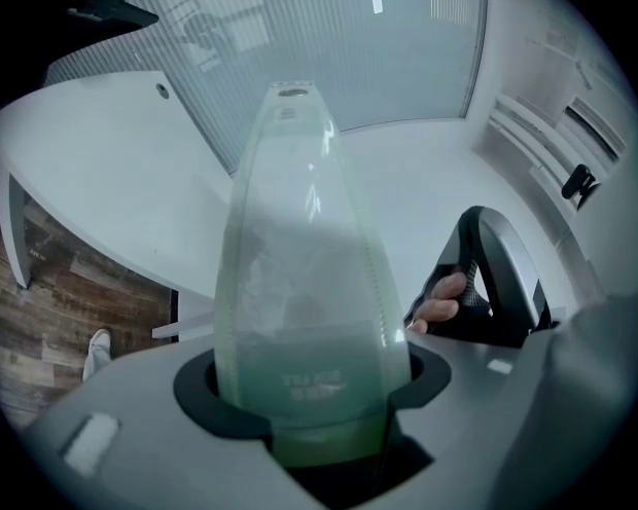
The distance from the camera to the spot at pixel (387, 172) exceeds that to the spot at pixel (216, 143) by 27.8 centimetres.
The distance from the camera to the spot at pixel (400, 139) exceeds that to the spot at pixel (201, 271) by 42.3 centimetres.
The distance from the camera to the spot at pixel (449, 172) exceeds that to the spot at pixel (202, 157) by 34.3 centimetres.
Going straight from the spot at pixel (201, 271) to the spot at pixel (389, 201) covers 87.5 centimetres.
